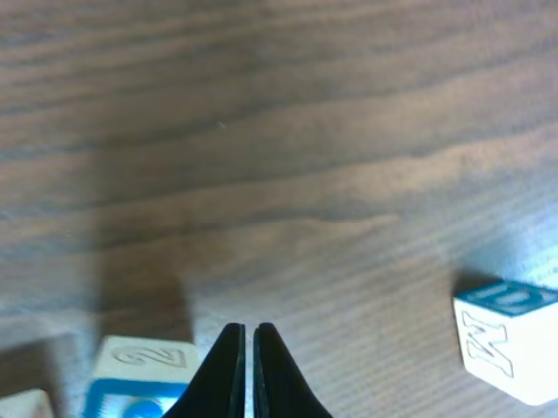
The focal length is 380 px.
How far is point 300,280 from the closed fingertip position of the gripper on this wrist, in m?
0.05

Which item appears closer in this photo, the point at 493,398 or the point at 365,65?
the point at 365,65

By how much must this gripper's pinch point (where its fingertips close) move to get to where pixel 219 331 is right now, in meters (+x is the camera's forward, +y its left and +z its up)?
(0.035, 0.012, -0.009)

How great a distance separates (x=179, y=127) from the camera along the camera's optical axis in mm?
124

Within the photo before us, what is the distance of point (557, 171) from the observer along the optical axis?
0.18 m

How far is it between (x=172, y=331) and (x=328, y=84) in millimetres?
104

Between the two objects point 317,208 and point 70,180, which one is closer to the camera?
point 70,180

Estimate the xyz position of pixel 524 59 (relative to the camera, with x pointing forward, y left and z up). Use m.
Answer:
(0.171, -0.105, 0.064)

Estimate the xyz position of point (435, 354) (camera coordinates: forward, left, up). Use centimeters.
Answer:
(15.8, -6.3, -5.9)

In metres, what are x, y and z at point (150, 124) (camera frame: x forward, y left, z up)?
(0.121, 0.042, 0.028)

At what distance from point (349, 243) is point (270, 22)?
0.280ft

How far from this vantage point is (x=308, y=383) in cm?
14.0

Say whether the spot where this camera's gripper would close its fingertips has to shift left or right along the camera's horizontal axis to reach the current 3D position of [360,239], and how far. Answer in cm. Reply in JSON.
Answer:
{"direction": "right", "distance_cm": 4.0}

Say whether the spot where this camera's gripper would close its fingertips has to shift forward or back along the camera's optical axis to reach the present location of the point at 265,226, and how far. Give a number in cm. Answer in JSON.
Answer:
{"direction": "forward", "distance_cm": 3.9}

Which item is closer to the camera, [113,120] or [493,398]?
[113,120]

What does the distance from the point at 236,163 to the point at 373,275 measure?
0.223ft

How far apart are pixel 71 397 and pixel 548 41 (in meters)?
0.24

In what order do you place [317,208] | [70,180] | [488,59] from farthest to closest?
[488,59] → [317,208] → [70,180]

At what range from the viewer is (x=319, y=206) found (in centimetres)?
14.1

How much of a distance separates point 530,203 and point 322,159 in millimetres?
100

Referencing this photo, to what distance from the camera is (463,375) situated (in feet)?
0.53

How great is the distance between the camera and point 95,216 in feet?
0.38

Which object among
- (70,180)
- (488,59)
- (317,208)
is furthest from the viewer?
(488,59)

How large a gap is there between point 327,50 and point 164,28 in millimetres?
59

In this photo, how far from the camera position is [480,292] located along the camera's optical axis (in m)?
0.16

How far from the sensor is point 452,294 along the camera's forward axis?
0.16 meters

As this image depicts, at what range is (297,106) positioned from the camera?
138 millimetres
